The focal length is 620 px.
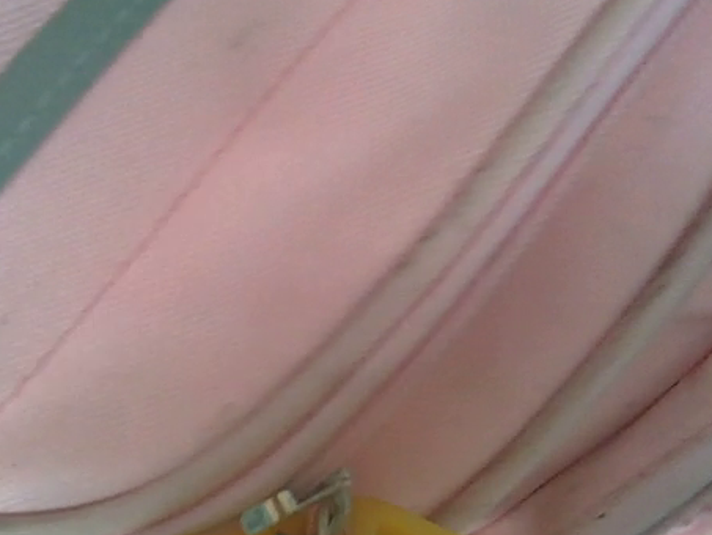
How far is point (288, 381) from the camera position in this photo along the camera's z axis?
0.078m

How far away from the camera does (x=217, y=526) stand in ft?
0.253

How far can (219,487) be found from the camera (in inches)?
3.00

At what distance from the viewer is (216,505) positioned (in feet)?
0.250

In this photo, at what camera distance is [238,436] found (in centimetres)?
7.7

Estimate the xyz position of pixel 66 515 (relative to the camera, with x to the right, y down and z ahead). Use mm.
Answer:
(-36, 31, 72)

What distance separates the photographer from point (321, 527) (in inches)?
3.09

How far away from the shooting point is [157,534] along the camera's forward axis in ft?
0.245

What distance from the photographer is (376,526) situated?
0.257 feet

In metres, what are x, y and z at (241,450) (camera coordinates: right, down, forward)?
(-0.015, 0.023, 0.077)

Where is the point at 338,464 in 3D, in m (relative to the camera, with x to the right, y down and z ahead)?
(-0.002, 0.028, 0.085)

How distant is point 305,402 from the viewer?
7.8 cm
